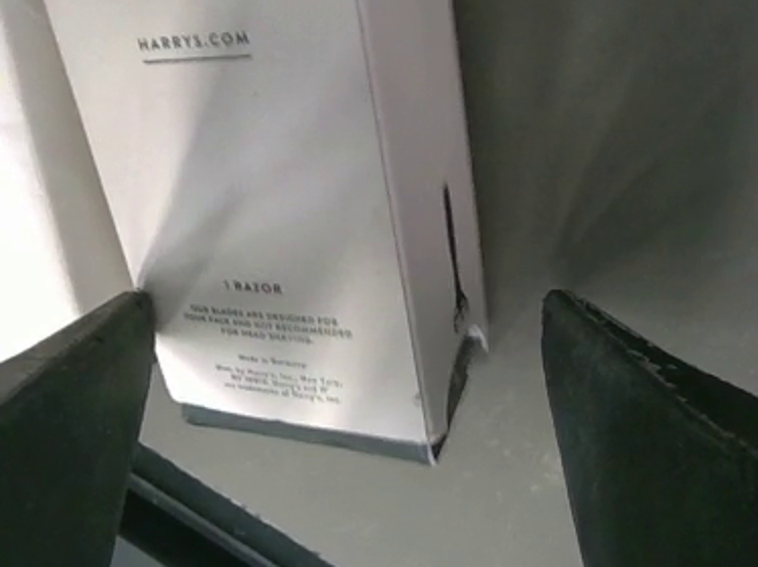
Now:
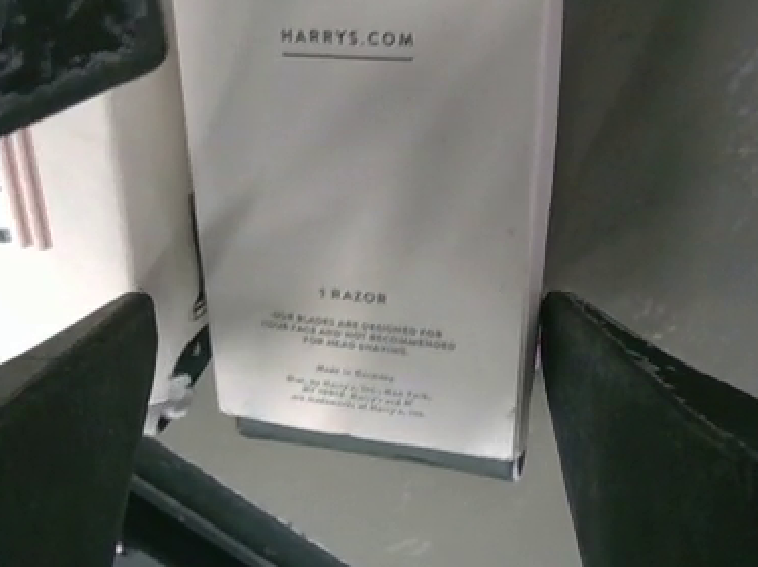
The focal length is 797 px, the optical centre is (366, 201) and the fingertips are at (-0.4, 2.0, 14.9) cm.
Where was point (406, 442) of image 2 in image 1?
[330, 427]
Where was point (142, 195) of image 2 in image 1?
[64, 190]
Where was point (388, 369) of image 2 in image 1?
[298, 357]
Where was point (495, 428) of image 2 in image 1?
[405, 413]
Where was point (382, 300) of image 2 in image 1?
[278, 291]
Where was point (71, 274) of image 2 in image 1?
[14, 268]
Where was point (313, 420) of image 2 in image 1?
[246, 406]
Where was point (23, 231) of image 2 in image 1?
out of view
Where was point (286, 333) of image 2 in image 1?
[206, 324]
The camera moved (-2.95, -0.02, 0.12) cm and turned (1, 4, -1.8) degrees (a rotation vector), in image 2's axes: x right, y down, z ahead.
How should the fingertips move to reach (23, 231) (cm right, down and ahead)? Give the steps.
In image 1: out of view, so can't triangulate
Estimated depth: about 14.6 cm
Right of the camera = (x - centre x) * depth / focal length = (23 - 366) * 14.6 / 797 = -6.3 cm
Down from the camera = (y - centre y) * depth / focal length = (231 - 201) * 14.6 / 797 = 0.5 cm
Offset = (right, down, depth) - fingertips = (-6.3, 0.5, 14.6) - (-0.4, 2.0, 14.9) = (-5.9, -1.5, -0.3) cm
Between the fingers? no
